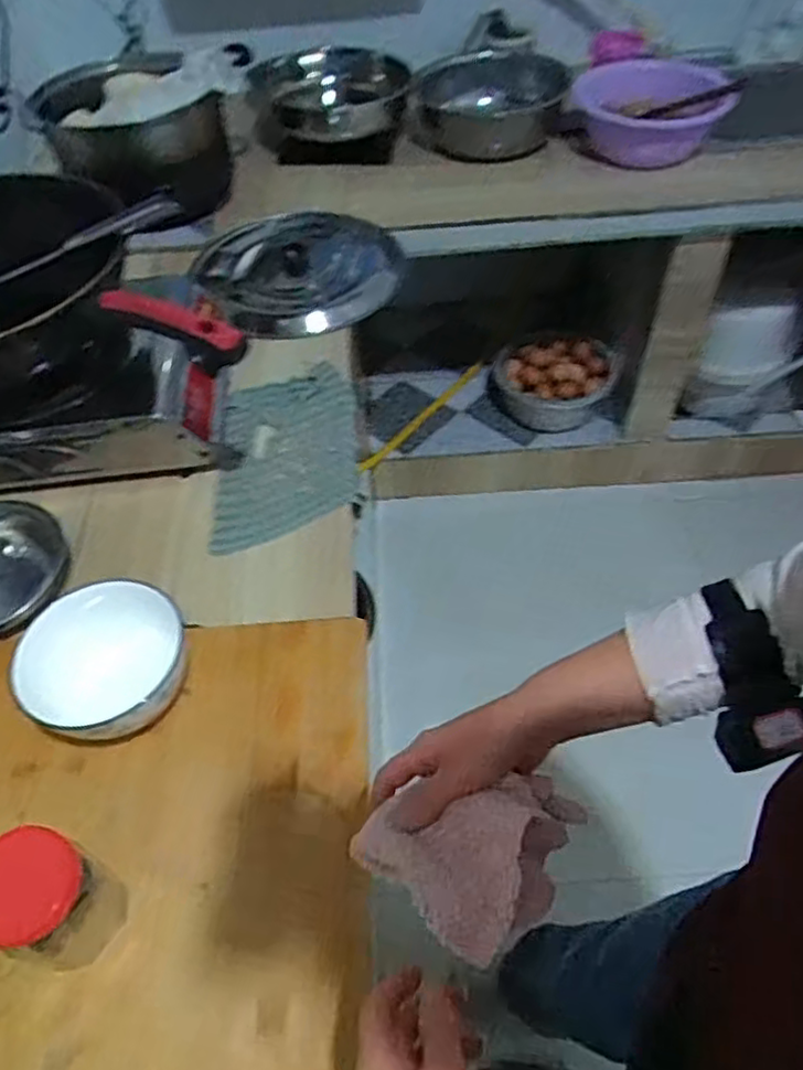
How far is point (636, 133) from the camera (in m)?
1.243
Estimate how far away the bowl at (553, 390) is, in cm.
163.0
